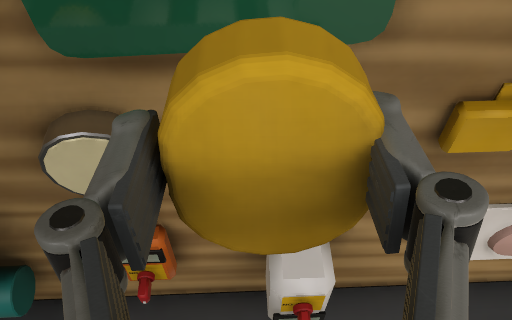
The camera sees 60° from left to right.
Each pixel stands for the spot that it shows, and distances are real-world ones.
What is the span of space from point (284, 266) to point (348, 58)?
1.122 feet

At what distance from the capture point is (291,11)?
248 mm

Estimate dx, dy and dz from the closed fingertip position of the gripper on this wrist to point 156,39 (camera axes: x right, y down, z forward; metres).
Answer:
(-0.058, -0.068, 0.123)

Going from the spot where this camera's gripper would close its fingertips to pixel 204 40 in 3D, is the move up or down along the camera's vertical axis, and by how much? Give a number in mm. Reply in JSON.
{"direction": "up", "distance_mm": 31}

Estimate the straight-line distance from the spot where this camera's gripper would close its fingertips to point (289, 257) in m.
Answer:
0.32

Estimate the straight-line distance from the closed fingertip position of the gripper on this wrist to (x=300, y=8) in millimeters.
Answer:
139

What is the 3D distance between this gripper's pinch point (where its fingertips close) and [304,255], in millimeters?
324

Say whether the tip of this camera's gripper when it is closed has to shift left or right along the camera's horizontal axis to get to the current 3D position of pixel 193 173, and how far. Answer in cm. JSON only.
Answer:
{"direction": "left", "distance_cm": 1.8}

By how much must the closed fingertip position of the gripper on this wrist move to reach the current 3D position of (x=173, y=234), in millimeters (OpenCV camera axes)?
(-93, 85, 363)

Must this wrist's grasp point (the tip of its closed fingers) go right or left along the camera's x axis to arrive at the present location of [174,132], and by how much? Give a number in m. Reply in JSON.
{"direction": "left", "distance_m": 0.021}

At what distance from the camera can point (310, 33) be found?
0.388ft

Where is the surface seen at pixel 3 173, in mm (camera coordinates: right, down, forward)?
(-224, 12, 396)

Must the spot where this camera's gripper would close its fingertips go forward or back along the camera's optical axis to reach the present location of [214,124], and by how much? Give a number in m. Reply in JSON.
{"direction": "back", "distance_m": 0.023}

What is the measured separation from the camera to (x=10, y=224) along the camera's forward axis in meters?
0.47

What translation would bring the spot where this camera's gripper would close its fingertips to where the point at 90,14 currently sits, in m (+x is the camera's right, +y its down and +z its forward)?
(-0.091, -0.078, 0.108)

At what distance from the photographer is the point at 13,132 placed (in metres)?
0.35

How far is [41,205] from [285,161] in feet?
1.28

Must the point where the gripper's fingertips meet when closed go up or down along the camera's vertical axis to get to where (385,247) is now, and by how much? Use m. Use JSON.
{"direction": "down", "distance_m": 0.025}

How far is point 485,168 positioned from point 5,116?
0.42 meters

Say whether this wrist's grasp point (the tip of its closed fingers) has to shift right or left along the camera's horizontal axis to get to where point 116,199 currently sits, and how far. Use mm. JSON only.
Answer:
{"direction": "left", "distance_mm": 34}
